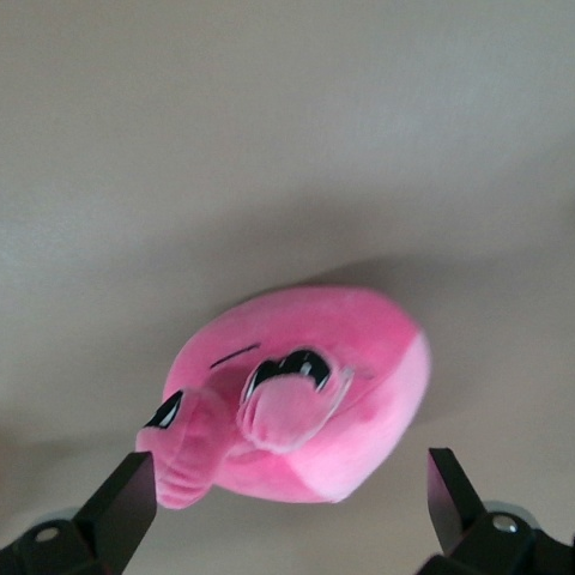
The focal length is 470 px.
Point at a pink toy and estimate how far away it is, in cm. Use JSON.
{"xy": [297, 389], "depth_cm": 22.0}
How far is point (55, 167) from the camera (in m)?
0.375
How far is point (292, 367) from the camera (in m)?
0.236
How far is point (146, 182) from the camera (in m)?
0.371
